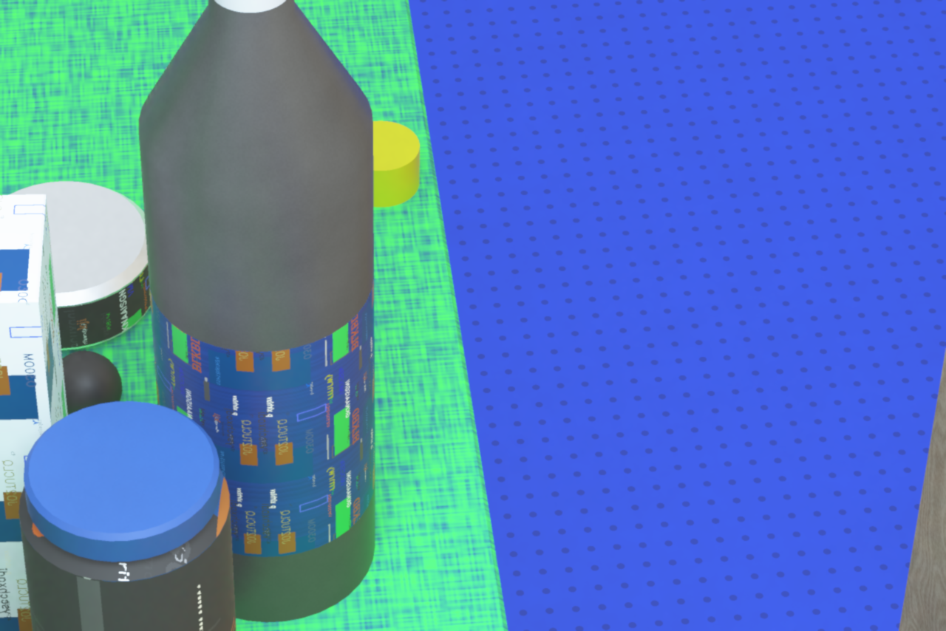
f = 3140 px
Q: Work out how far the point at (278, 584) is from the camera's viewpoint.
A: About 1.3 meters from the camera.
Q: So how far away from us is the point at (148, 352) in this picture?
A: Somewhere near 1.4 meters.
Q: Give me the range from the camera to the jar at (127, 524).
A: The jar at (127, 524) sits about 1.1 meters away.
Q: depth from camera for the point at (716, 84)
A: About 3.1 meters.
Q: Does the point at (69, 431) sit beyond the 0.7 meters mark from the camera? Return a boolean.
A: true
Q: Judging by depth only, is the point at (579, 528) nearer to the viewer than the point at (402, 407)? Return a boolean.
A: false
